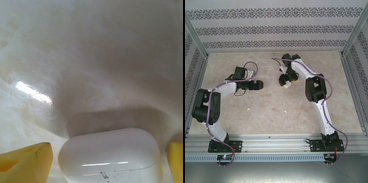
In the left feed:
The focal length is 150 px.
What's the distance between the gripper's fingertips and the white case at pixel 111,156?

approx. 0.6 in

